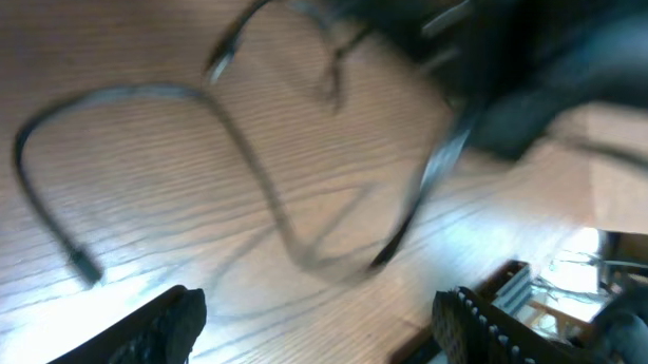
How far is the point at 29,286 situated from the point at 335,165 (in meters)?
0.236

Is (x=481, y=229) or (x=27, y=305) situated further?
(x=481, y=229)

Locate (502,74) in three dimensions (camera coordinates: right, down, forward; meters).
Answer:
(0.067, -0.040, 0.129)

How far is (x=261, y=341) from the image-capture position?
0.929ft

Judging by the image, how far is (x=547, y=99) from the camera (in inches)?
4.95

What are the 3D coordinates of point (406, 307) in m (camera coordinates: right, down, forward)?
(0.094, 0.143, 0.389)

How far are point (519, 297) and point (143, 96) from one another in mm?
550

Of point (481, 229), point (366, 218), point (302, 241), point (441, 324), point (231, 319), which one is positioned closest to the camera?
point (441, 324)

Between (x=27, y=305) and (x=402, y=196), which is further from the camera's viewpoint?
(x=402, y=196)

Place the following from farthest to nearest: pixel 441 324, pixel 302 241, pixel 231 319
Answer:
1. pixel 302 241
2. pixel 231 319
3. pixel 441 324

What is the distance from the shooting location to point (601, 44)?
0.110m

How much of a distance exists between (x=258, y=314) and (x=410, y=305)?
193 millimetres

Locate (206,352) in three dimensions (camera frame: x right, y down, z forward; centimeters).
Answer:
(-8.9, 13.0, 25.7)

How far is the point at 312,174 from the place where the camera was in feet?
1.017

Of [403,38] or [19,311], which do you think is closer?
[403,38]

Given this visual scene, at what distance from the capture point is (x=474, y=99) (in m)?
0.137

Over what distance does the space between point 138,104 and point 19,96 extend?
0.061 m

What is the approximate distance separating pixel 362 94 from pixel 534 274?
0.469 m

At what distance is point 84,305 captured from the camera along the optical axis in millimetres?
211

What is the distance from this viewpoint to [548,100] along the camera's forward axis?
126 mm

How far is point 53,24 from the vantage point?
20.0 cm

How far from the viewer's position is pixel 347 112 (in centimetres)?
33.3

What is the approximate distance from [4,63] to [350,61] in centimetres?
25.5
